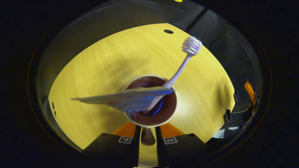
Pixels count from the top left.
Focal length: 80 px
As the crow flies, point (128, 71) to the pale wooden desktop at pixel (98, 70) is 106mm.
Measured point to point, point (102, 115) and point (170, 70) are 255mm apart.
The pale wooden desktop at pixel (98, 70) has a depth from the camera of 199mm.
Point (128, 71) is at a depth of 207mm.
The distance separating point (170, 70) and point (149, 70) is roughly 67mm.
